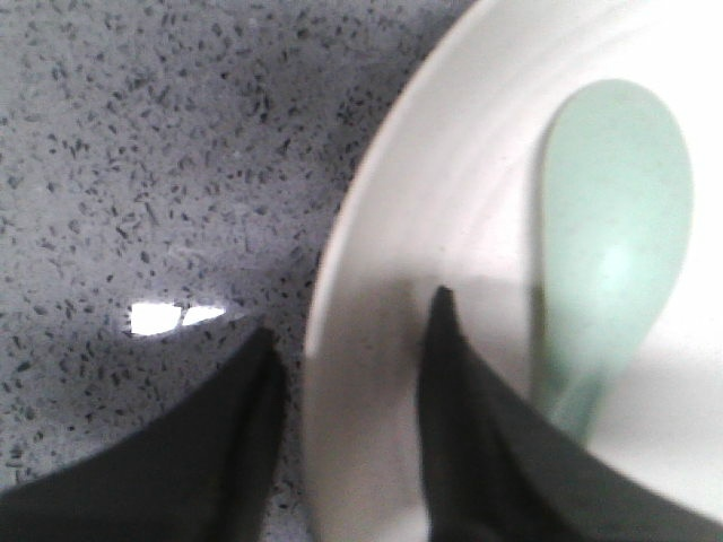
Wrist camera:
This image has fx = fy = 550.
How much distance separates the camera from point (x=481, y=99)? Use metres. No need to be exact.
0.12
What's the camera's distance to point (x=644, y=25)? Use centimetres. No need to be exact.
13
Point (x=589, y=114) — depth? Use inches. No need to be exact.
5
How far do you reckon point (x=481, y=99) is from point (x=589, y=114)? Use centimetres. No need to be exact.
3
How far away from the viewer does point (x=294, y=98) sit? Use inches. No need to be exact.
5
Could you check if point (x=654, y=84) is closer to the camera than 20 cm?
yes
